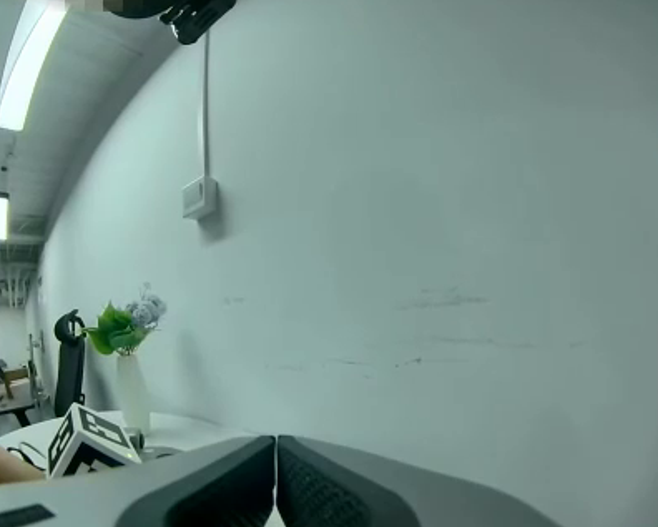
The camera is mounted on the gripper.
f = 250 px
Question: Give me the range from the camera to the point at column 399, row 108.
A: 78.9 cm
B: 42.3 cm
Answer: B

Question: How far is the point at column 437, row 157 to the point at column 344, row 123?
A: 18.0 cm
B: 9.2 cm
C: 4.7 cm
D: 2.4 cm
Answer: A

Question: Could you check if the point at column 243, row 210 is closer to the camera than 120 cm?
A: No
B: Yes
Answer: B

